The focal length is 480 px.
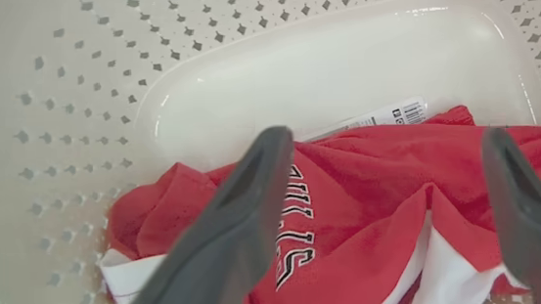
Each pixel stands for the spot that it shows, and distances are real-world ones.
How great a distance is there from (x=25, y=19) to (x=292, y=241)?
5.03 inches

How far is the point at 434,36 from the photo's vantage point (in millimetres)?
288

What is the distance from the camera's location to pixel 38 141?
184mm

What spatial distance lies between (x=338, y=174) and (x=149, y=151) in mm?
106

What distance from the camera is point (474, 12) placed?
0.932 feet

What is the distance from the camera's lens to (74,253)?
0.20m

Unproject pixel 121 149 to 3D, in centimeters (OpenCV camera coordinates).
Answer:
(-7.0, -0.2, 25.2)

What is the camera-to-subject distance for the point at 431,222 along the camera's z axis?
8.35 inches

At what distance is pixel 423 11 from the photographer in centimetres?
28.6

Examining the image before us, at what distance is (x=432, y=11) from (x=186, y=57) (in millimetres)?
153

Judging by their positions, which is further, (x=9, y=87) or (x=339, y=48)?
(x=339, y=48)

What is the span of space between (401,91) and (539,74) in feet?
0.29

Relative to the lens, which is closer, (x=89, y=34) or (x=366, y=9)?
(x=89, y=34)

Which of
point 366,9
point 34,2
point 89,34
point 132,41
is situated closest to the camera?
point 34,2

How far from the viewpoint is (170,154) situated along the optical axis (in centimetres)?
28.6

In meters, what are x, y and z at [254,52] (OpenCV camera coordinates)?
(-0.008, -0.059, 0.284)

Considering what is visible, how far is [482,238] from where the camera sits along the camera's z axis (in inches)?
7.99

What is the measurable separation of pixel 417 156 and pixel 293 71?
0.09 meters

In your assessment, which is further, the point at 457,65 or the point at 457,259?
the point at 457,65

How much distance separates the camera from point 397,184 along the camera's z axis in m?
0.24

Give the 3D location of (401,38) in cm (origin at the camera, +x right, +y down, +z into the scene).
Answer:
(8.3, -7.2, 28.9)

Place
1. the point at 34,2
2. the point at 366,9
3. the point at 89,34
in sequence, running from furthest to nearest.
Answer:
the point at 366,9 > the point at 89,34 > the point at 34,2

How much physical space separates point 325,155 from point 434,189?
0.202ft
